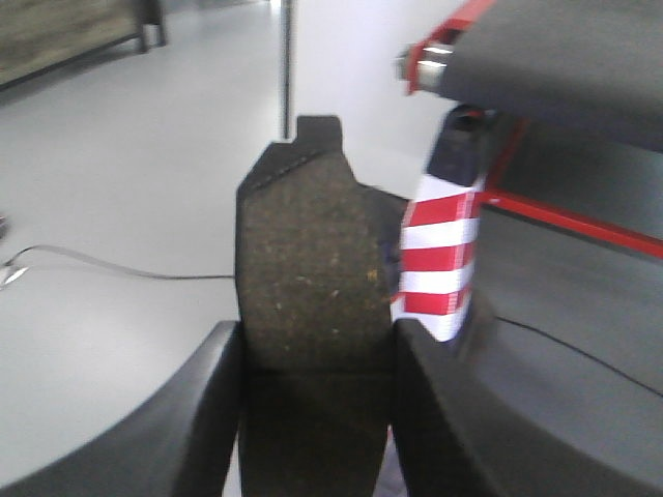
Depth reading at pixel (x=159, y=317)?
4.8 feet
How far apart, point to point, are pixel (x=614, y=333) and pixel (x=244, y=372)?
5.3 feet
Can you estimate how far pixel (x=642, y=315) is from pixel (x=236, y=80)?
6.8 feet
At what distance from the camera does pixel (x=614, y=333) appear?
4.8 feet
